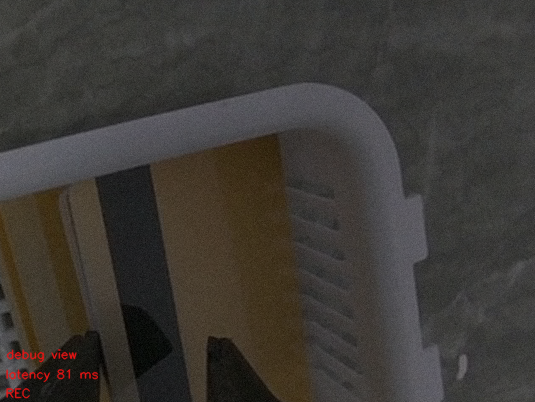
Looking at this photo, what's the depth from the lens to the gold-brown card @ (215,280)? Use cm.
Close to 17.6 centimeters.

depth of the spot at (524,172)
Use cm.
Depth: 21.9 centimeters.

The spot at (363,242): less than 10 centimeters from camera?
No.

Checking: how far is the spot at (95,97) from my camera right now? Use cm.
17.0 centimeters, roughly.

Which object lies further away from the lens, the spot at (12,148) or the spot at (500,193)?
the spot at (500,193)

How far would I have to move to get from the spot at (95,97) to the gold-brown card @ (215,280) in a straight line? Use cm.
I get 5.2 centimeters.

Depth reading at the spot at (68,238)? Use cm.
Roughly 15.9 centimeters.

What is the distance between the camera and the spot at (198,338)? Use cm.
Close to 17.4 centimeters.

